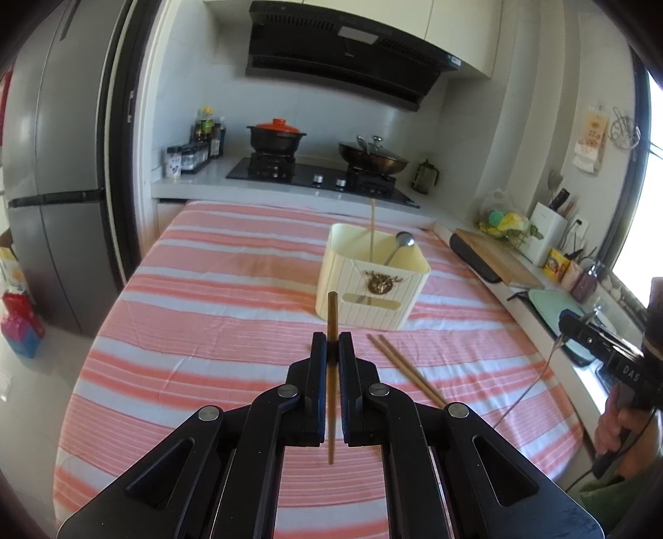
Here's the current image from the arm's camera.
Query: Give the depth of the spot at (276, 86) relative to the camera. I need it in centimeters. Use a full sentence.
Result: The z-distance from the camera to the spot at (276, 86) is 99.7 cm.
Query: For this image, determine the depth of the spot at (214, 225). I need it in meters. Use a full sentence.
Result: The distance from the camera to the spot at (214, 225) is 0.606 m.
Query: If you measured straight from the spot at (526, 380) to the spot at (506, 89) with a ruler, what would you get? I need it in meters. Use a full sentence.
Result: The spot at (526, 380) and the spot at (506, 89) sit about 1.117 m from each other.
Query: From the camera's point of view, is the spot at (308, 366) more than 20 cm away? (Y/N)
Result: N
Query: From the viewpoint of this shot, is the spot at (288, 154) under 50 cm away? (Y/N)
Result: N
